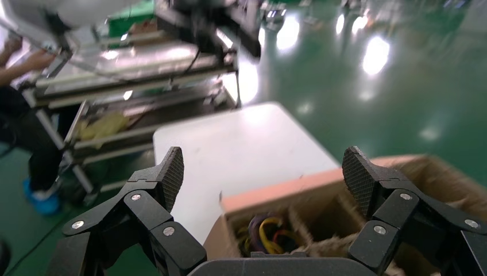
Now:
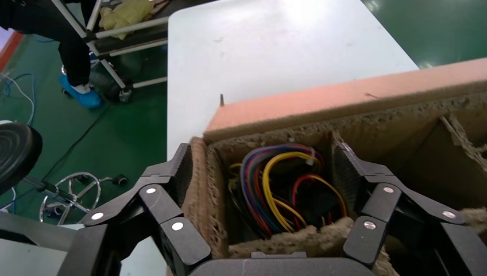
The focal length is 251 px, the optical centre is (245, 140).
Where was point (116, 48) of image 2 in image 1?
[91, 156]
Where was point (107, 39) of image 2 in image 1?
[83, 149]
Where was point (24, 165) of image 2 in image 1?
out of view
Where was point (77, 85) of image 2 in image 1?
[36, 192]
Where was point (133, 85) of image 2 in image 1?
[100, 189]
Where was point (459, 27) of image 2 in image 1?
[366, 130]
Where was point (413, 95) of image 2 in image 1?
[322, 186]
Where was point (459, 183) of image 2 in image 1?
[351, 227]
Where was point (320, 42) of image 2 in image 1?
[272, 150]
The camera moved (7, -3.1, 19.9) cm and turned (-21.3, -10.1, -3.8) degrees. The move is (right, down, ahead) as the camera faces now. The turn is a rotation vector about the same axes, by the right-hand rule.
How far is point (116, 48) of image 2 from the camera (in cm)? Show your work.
Match in image 1: (91, 156)
Lens distortion: small
Without the rotation = (91, 156) rotated by (21.3, 10.1, 3.8) degrees = (143, 54)
Parallax in x = 143 - 116 = 27 px
Pixels from centre = 143 - 245 = -102 px
Depth = (focal length × move right - pixels from centre × move ahead) / parallax = (251 × 7 - (-102) × 19.9) / 27 = (1757 - (-2029.8)) / 27 = 3786.8 / 27 = 140.3 cm
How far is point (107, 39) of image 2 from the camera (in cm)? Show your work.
Match in image 1: (83, 149)
Lens distortion: small
Without the rotation = (83, 149) rotated by (21.3, 10.1, 3.8) degrees = (135, 47)
Parallax in x = 135 - 107 = 28 px
Pixels from centre = 135 - 245 = -110 px
Depth = (focal length × move right - pixels from centre × move ahead) / parallax = (251 × 7 - (-110) × 19.9) / 28 = (1757 - (-2189)) / 28 = 3946 / 28 = 140.9 cm
